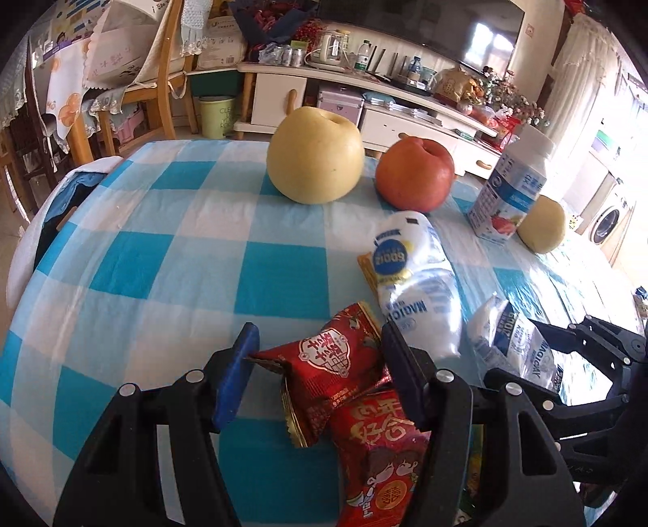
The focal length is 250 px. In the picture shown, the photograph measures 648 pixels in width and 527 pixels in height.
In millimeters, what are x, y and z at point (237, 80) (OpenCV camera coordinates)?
(-420, -935, 961)

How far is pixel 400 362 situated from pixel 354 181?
0.488 ft

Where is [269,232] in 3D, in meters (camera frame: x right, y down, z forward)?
(-0.037, -0.023, 0.176)

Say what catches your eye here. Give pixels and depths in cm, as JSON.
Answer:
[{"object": "red apple", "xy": [413, 174], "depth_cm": 19.0}, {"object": "red snack packet", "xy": [332, 365], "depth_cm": 9.7}, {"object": "blue-checked tablecloth", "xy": [162, 259], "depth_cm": 14.4}, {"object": "yellow pear", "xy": [316, 157], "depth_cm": 16.0}]

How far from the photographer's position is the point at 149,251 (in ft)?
0.48

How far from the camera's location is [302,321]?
0.14 meters

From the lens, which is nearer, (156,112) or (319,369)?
(319,369)

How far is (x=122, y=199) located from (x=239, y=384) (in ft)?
0.68

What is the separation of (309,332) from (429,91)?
1.51 m

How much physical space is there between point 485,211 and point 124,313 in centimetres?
32.3

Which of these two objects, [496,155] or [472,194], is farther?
[496,155]

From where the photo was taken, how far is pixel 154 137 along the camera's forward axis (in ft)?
3.77

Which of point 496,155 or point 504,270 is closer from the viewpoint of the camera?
point 504,270

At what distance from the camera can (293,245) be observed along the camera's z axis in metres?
0.17

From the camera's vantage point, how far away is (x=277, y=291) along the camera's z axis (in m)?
0.15

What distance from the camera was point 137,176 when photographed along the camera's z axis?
0.646ft

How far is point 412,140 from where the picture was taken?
19.4cm

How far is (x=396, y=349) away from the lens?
3.72 inches
